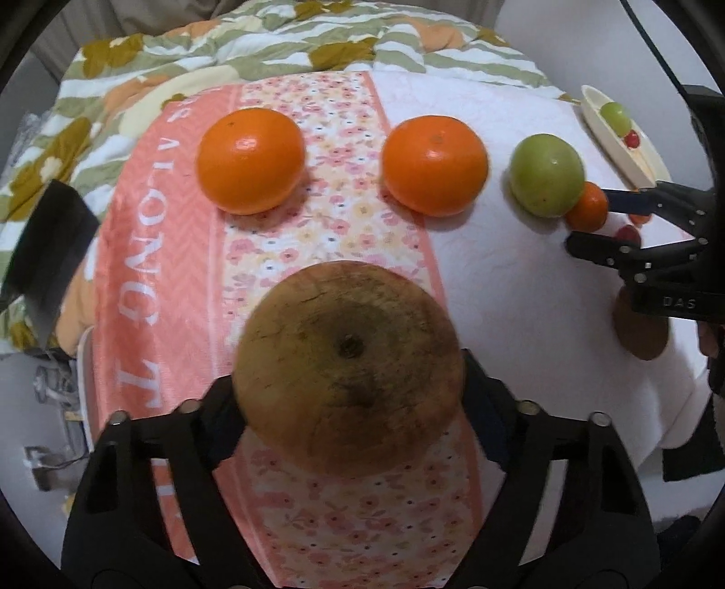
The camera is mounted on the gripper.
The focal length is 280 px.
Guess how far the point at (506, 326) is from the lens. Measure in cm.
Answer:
13.1 centimetres.
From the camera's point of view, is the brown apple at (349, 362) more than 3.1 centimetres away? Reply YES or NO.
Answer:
YES.
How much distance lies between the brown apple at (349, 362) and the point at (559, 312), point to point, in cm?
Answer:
13.9 centimetres.
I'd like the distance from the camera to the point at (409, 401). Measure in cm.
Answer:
6.9 centimetres.
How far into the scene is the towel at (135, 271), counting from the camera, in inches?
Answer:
4.6 inches.
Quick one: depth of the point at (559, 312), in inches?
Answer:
5.4 inches.
